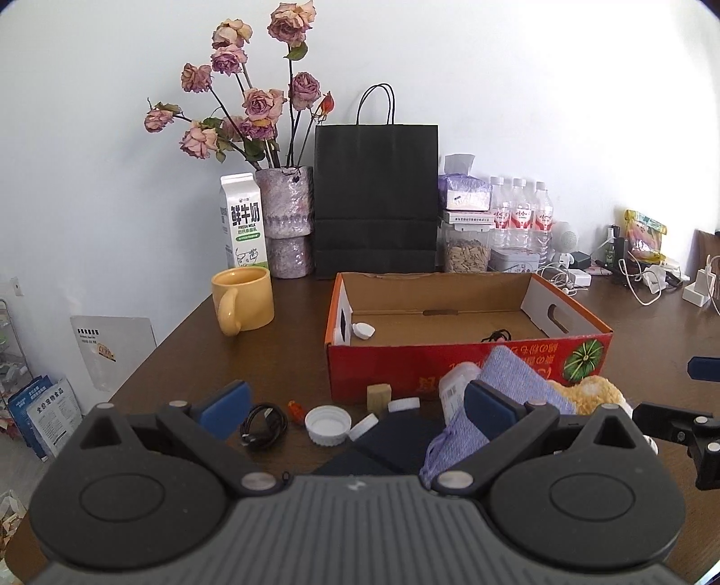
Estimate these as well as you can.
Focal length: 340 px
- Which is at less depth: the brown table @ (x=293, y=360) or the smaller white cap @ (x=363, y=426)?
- The smaller white cap.
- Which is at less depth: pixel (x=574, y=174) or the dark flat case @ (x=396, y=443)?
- The dark flat case @ (x=396, y=443).
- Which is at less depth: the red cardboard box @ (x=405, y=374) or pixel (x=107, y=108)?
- The red cardboard box @ (x=405, y=374).
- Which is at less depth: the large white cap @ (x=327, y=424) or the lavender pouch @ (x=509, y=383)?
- The lavender pouch.
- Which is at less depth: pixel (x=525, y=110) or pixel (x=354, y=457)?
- Pixel (x=354, y=457).
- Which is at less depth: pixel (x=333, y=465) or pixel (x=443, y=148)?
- Pixel (x=333, y=465).
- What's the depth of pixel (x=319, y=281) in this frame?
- 702 mm.
